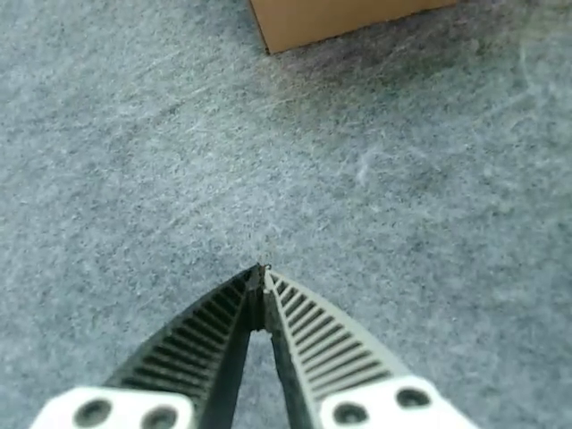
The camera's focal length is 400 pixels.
How far away does the surface at <147, 49> sit from the point where this was shot, in cm? Number only.
18.7

Taking depth into account, what's the distance between the surface at <391, 228> and the surface at <48, 382>, in cm? Number only.
14.3

Is the distance from the camera to the surface at <374, 43> smaller than the distance from the camera to the surface at <449, 298>?
nope

Which would the camera see as farther away: the surface at <391, 228> or the surface at <260, 279>?
surface at <391, 228>

Is the surface at <48, 382> less than 9 cm from the camera?
nope

What's the 3D distance the surface at <260, 279> to the surface at <362, 67>, in cm? Number only.
9.7

What's the z-distance of the surface at <362, 67> from the camera, in cm? Number only.
16.3

